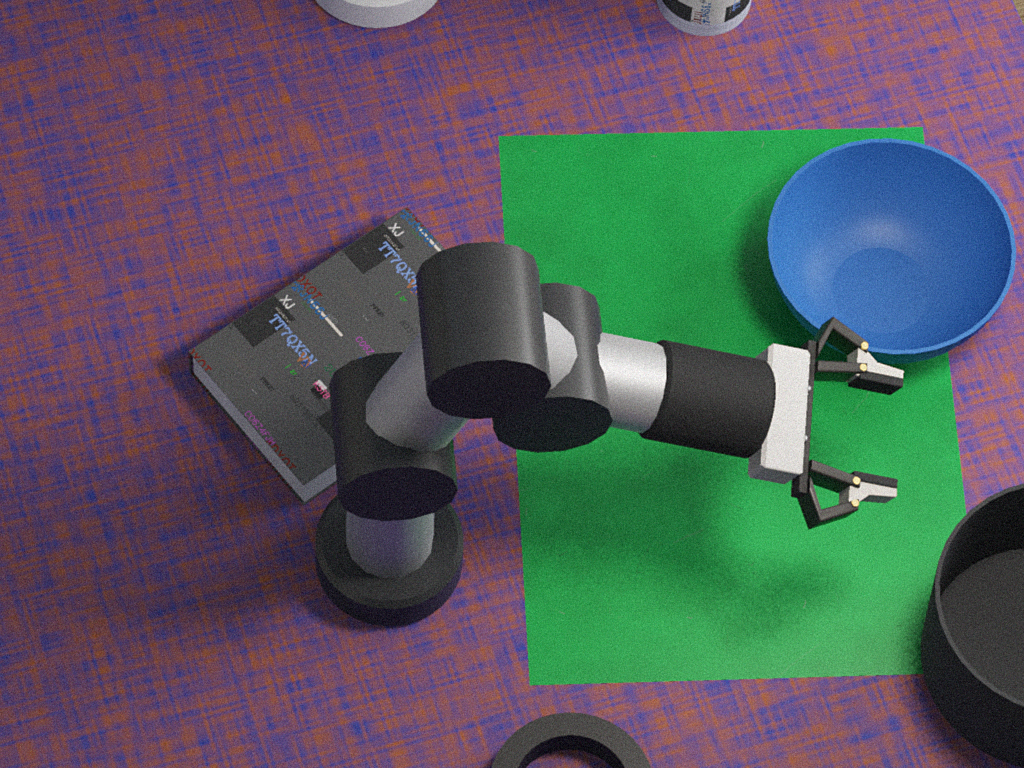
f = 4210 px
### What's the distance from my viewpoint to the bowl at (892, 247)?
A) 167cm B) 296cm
B) 296cm

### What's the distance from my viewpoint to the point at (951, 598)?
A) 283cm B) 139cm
A) 283cm

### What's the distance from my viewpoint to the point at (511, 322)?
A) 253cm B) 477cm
A) 253cm

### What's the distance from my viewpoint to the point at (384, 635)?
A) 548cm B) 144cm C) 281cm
C) 281cm

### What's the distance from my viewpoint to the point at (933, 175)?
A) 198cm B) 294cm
B) 294cm

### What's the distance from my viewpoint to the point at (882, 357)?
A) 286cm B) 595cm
A) 286cm

